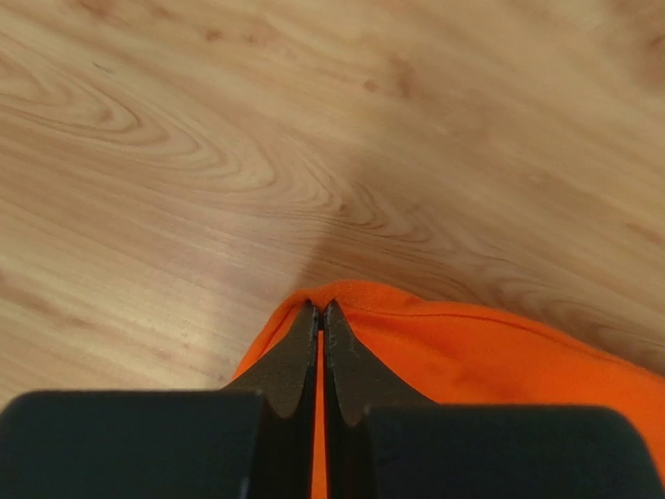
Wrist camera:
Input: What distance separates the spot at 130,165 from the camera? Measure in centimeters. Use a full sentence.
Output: The range from the camera to the spot at 130,165 is 26.2 centimeters.
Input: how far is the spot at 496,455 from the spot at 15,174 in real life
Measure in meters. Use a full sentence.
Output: Measured point to point, the spot at 15,174 and the spot at 496,455 are 0.306 meters apart.
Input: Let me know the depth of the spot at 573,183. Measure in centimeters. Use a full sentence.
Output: The spot at 573,183 sits 28.4 centimeters from the camera.
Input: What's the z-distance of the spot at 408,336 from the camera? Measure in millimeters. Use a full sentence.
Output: The camera sees the spot at 408,336 at a depth of 258 millimeters.
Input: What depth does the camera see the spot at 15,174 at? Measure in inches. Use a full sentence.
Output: The spot at 15,174 sits 10.1 inches from the camera.
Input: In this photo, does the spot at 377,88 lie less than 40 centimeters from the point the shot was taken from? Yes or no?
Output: Yes
